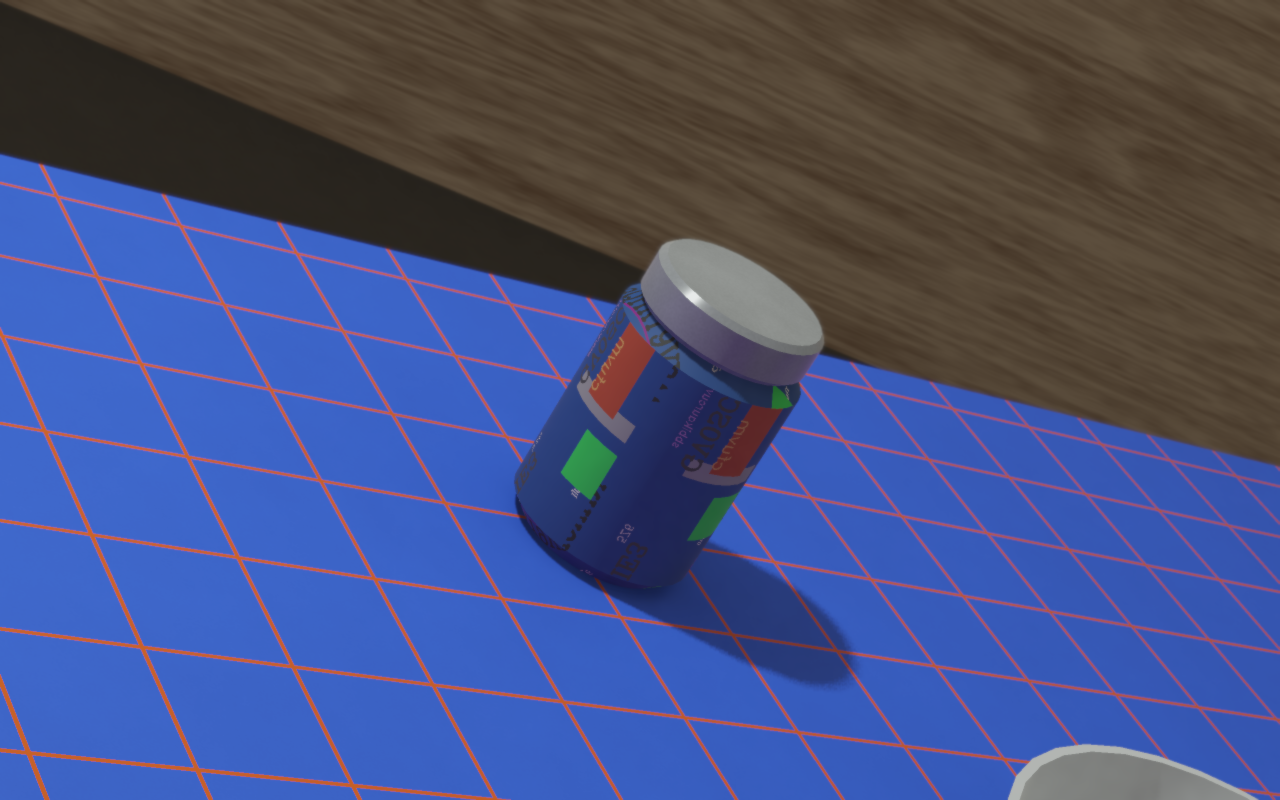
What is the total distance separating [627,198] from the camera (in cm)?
365.4

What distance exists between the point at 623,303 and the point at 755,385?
0.05 m

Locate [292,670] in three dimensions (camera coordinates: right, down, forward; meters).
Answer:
(-0.090, 0.070, 0.724)

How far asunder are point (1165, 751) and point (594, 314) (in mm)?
254

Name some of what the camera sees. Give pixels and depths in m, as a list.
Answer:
- jar (668,415): 0.820 m

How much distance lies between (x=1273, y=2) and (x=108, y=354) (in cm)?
305.4

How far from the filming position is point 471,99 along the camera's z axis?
3.54 m

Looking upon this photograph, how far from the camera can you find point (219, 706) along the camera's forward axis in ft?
2.28

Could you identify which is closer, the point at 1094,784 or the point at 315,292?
the point at 1094,784

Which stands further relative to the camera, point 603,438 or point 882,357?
point 882,357

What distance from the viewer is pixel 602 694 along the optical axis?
0.80 metres

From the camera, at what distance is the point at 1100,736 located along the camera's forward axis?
94.0 cm

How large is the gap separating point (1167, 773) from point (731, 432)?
0.16 m

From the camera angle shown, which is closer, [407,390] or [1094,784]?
[1094,784]

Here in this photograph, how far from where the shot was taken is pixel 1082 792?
2.637 feet

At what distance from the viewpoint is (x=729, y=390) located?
0.82 m

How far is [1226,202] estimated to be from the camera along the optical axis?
3809mm

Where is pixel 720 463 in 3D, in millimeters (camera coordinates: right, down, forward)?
(24, 19, 830)
